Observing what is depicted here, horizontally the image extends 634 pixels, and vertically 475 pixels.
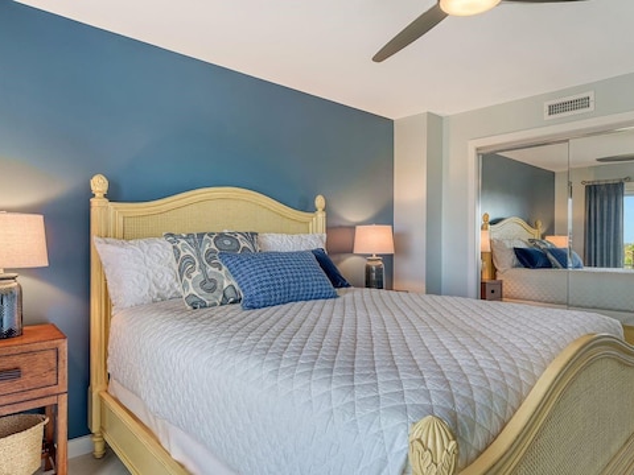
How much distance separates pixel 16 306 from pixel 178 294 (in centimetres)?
71

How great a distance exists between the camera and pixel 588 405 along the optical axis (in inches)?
52.7

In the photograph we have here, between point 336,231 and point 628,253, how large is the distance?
2.28 meters

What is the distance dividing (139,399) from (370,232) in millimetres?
2230

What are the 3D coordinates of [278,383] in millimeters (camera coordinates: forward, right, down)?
(1114, -103, 386)

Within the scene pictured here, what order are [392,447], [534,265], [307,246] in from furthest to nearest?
[534,265], [307,246], [392,447]

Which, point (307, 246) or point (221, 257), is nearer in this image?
point (221, 257)

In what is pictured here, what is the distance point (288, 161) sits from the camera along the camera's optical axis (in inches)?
133

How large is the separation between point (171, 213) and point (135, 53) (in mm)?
995

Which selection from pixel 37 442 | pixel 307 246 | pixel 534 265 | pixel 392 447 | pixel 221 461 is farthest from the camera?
pixel 534 265

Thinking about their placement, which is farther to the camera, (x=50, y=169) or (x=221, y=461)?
(x=50, y=169)

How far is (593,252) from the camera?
3349 millimetres

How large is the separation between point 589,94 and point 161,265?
3306 millimetres

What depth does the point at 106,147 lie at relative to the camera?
246 cm

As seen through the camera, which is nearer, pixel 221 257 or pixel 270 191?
pixel 221 257

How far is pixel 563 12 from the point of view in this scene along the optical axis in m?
2.22

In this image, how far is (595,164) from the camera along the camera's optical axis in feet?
10.9

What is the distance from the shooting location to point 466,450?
0.87 meters

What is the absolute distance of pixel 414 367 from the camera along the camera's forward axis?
1.11 meters

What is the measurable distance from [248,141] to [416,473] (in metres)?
2.73

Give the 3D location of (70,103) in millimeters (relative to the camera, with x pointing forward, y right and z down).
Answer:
(2334, -1354, -737)

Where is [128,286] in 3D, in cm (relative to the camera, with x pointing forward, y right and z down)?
(216, -96, 25)

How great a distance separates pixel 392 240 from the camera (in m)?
3.84
